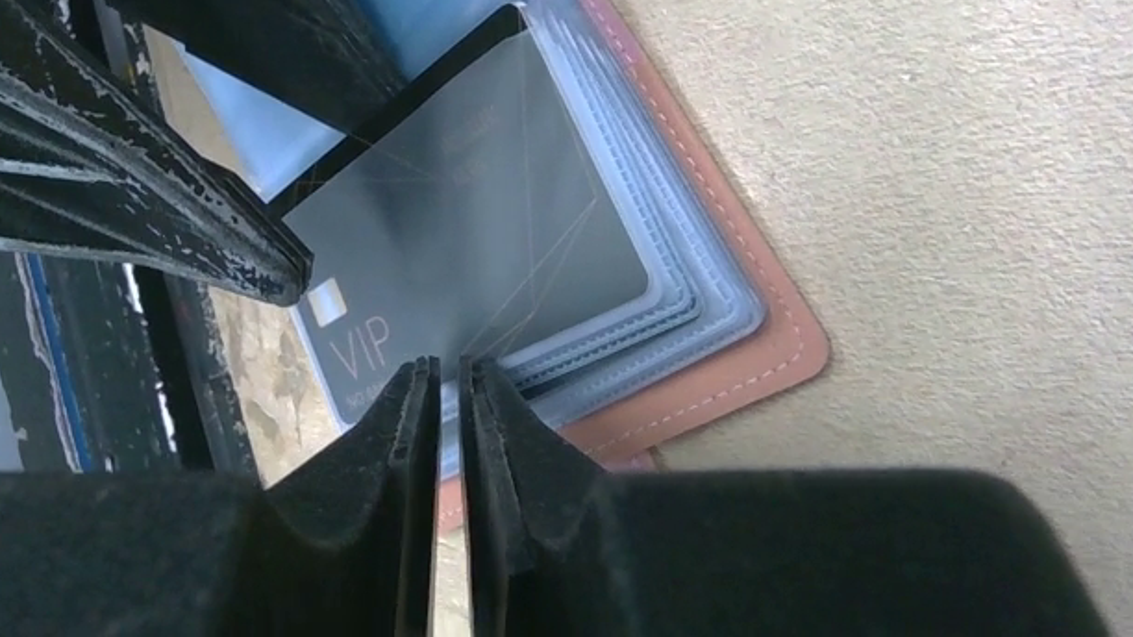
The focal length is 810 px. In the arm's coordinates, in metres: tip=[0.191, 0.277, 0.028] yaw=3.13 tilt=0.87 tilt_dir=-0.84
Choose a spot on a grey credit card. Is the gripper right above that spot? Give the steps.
Grey credit card: pixel (465, 234)
Where the gripper would land: (447, 399)
Error right in the image ≈ -0.002 m
Error up in the image ≈ 0.029 m
Image right, in the arm's axes = (cos(yaw), sin(yaw)) = (cos(3.13), sin(3.13)) = (-1.000, 0.012)
Image up, in the arm's axes = (-sin(yaw), cos(yaw)) = (-0.012, -1.000)
Move = error right × image right + error up × image up = -0.002 × (-1.000, 0.012) + 0.029 × (-0.012, -1.000) = (0.002, -0.029) m
Target = tip + move = (0.191, 0.277) + (0.002, -0.029) = (0.193, 0.248) m
Length of the move = √(0.002² + (-0.029)²) = 0.029 m
Lined up (within 0.02 m)? 0.029 ≥ 0.02, so no
